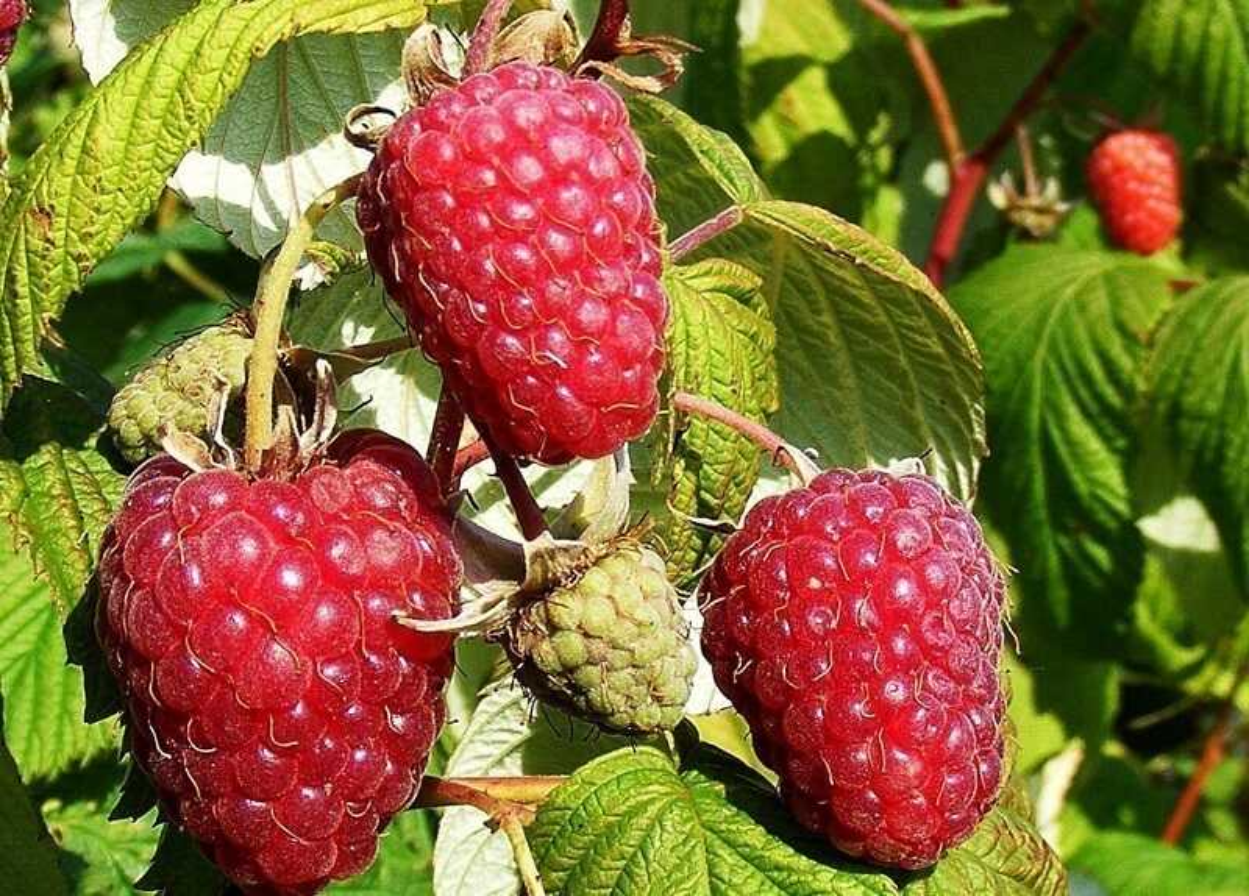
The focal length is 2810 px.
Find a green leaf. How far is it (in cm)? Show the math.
Pixel: (1063, 428)
Opposite edges: (1054, 247), (1073, 643)
Apparent size = √((1073 − 1054)² + (643 − 247)²) = 396 px
True size ≈ 4.7 cm
Distance = focal length × true size ÷ apparent size = 2810 × 4.7 ÷ 396 = 33.4 cm
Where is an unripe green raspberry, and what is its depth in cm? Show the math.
Pixel: (608, 643)
Opposite edges: (534, 597), (687, 696)
Apparent size = √((687 − 534)² + (696 − 597)²) = 182 px
True size ≈ 1.2 cm
Distance = focal length × true size ÷ apparent size = 2810 × 1.2 ÷ 182 = 18.5 cm
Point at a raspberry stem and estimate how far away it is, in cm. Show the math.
Pixel: (272, 319)
Opposite edges: (247, 465), (344, 181)
Apparent size = √((344 − 247)² + (465 − 181)²) = 300 px
True size ≈ 1.9 cm
Distance = focal length × true size ÷ apparent size = 2810 × 1.9 ÷ 300 = 17.8 cm
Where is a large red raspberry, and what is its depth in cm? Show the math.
Pixel: (525, 256)
Opposite edges: (469, 78), (590, 456)
Apparent size = √((590 − 469)² + (456 − 78)²) = 397 px
True size ≈ 2.4 cm
Distance = focal length × true size ÷ apparent size = 2810 × 2.4 ÷ 397 = 17.0 cm
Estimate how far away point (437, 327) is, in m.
0.172
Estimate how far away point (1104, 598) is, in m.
0.335
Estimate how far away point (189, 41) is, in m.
0.181
